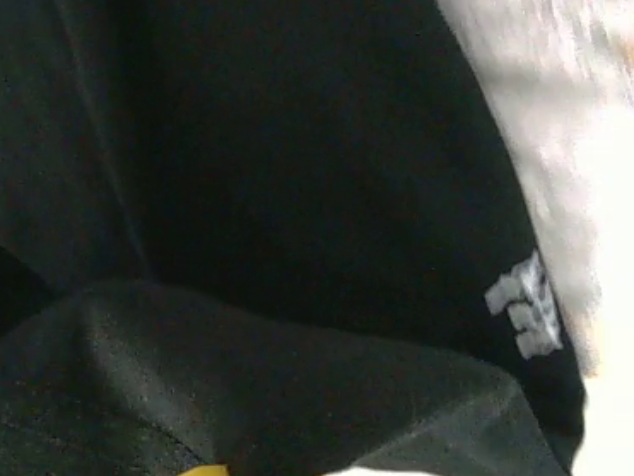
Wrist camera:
<question>Which of point (385, 330) and point (528, 190) is the camera farther from?</question>
<answer>point (385, 330)</answer>
<question>Give me the range from the camera to point (62, 106). Answer in cm.</question>
<answer>23.2</answer>
<question>Find the depth of point (443, 24). Answer in cm.</question>
<answer>16.3</answer>
<question>Distance between point (412, 154) and point (571, 110) please
Answer in cm.</question>
<answer>3.8</answer>
<question>Point (571, 110) — depth (cm)?</question>
<answer>16.4</answer>
